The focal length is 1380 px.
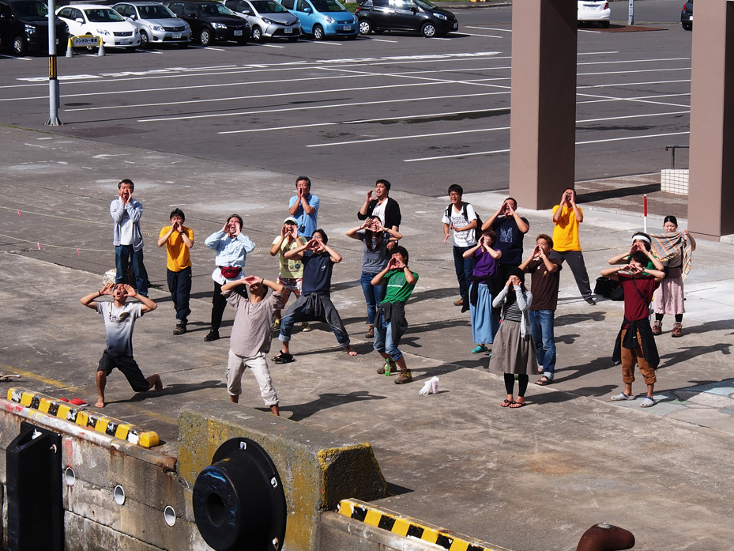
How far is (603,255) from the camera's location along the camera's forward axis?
1924cm

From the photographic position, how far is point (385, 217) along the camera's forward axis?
15531 mm

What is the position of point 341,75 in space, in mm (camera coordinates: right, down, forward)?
(-742, -5871, 40449)

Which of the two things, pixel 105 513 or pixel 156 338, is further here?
pixel 156 338

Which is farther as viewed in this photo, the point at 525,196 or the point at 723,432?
the point at 525,196

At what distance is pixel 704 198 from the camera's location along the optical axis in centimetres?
2037

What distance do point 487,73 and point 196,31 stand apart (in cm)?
1247

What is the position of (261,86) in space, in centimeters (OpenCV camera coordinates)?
(-291, -523, 3814)

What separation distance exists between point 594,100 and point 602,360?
2273cm

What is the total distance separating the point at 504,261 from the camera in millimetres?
14998

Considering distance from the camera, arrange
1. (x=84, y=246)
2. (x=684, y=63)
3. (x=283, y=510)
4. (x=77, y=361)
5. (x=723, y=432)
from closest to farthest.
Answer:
(x=283, y=510)
(x=723, y=432)
(x=77, y=361)
(x=84, y=246)
(x=684, y=63)

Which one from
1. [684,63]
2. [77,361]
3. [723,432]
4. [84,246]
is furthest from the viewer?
[684,63]

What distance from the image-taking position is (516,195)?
22.9 metres

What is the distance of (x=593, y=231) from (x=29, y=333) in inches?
366

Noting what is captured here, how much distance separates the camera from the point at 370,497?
10.0m

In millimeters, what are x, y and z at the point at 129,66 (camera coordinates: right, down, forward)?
(-7251, -6406, 42211)

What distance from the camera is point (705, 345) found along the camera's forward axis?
49.1 ft

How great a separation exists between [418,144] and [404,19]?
23.8 meters

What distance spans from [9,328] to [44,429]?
3524 millimetres

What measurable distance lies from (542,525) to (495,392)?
363 cm

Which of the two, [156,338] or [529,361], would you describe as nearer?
[529,361]

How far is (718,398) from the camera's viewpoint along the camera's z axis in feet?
42.6

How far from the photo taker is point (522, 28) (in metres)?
22.6
